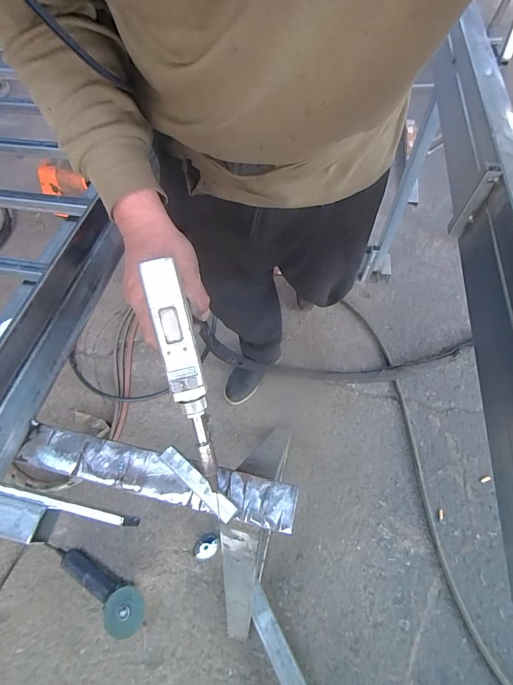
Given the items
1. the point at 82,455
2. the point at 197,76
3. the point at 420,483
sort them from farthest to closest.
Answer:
the point at 420,483 > the point at 82,455 > the point at 197,76

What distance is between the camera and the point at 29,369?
1.367 ft

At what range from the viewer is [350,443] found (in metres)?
1.103

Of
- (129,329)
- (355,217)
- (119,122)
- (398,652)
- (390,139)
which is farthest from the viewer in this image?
(129,329)

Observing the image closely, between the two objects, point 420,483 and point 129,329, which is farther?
point 129,329

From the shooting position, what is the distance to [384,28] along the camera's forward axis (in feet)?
0.737

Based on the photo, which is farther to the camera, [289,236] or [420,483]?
[420,483]

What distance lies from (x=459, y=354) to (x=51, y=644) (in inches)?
59.64

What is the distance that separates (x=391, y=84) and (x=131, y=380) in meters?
1.181

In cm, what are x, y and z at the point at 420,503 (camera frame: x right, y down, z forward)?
(48.5, 47.6, 100.9)

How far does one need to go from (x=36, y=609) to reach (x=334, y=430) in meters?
0.984

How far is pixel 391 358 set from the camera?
1.231m

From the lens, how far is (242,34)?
218 mm

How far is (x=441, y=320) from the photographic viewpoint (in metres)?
1.327

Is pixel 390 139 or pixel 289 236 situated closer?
pixel 390 139

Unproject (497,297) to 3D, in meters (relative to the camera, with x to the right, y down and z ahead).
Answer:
(0.289, -0.054, 0.410)

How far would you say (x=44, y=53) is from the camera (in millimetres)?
306

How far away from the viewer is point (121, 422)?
1.162 metres

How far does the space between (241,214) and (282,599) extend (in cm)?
97.3

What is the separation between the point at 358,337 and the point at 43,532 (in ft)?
3.803

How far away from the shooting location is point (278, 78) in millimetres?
251

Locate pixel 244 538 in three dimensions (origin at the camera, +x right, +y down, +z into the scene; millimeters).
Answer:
(-14, 231, 404)

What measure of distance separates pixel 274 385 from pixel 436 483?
58.4cm
